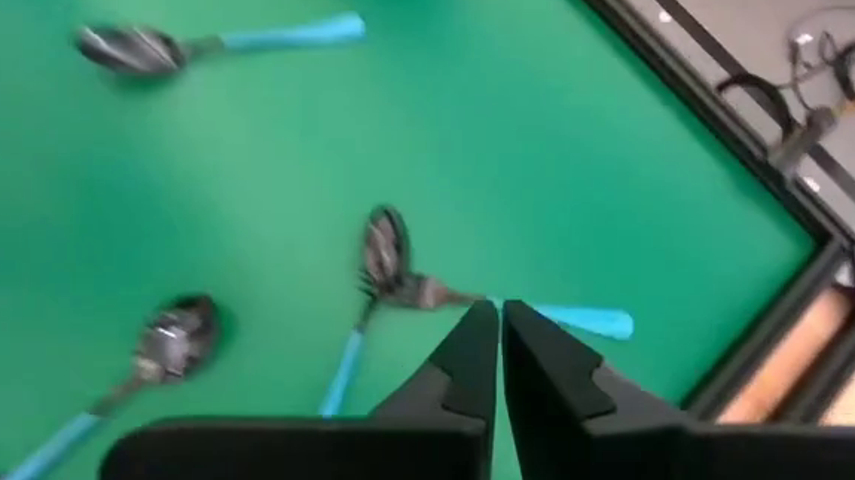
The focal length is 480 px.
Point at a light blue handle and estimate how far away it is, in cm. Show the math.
Position in the image: (336, 30)
Endpoints: (227, 48), (363, 24)
Size in the image = √((363 - 227)² + (48 - 24)²) = 138 px
Actual size ≈ 10.9 cm
Distance from the camera = focal length · actual size / size in the image = 480 · 10.9 / 138 = 37.9 cm
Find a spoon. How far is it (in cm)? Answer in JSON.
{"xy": [134, 51], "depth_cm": 33.3}
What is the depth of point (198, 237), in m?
0.326
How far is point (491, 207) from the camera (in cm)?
37.2
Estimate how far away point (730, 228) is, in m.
0.405
